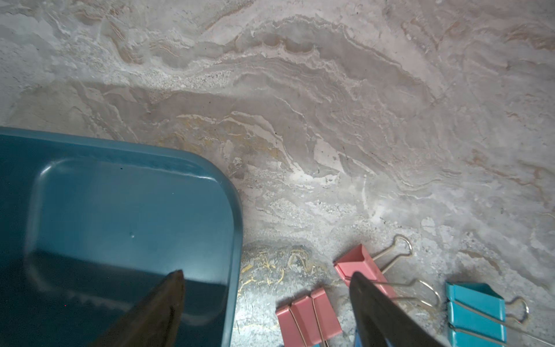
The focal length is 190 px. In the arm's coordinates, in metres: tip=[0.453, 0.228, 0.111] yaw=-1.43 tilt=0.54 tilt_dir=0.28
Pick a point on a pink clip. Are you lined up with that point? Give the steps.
Pink clip: pixel (309, 323)
Spot straight below the gripper: (276, 234)
Offset right in the picture ≈ 0.030 m
Offset up in the picture ≈ -0.068 m
Picture right, in the arm's axes = (cos(yaw), sin(yaw)) = (cos(-1.43), sin(-1.43)) = (0.140, -0.990)
Picture up, in the arm's axes = (-sin(yaw), cos(yaw)) = (0.990, 0.140)
Move = offset right × picture right + offset up × picture up = 0.030 × (0.140, -0.990) + (-0.068) × (0.990, 0.140) = (-0.063, -0.039) m
Target = tip + move = (0.453, 0.228) + (-0.063, -0.039) = (0.390, 0.189) m
Distance to move = √((-0.063)² + (-0.039)²) = 0.074 m
Lined up (within 0.02 m)? 0.074 ≥ 0.02, so no
